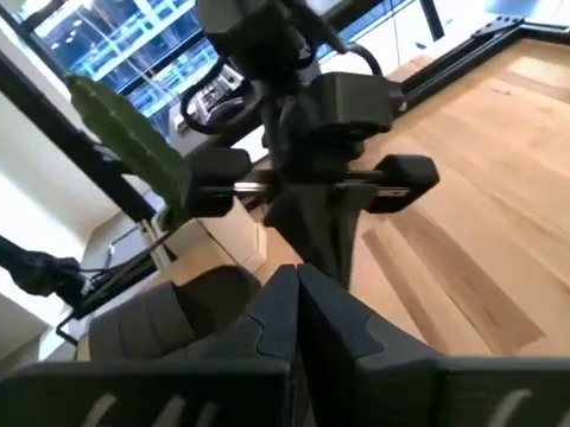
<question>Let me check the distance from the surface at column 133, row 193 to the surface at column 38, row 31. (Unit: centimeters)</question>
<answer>It's about 312.0 cm.</answer>
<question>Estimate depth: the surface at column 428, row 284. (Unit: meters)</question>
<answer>Its depth is about 0.432 m.</answer>
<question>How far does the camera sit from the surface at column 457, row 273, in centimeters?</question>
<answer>The camera is 42.3 cm from the surface at column 457, row 273.</answer>
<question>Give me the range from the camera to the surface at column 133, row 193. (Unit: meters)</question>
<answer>It's roughly 0.687 m from the lens.</answer>
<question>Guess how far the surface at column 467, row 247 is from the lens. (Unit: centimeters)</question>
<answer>That's 44.1 cm.</answer>
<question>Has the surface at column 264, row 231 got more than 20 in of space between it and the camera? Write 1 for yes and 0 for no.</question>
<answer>1</answer>
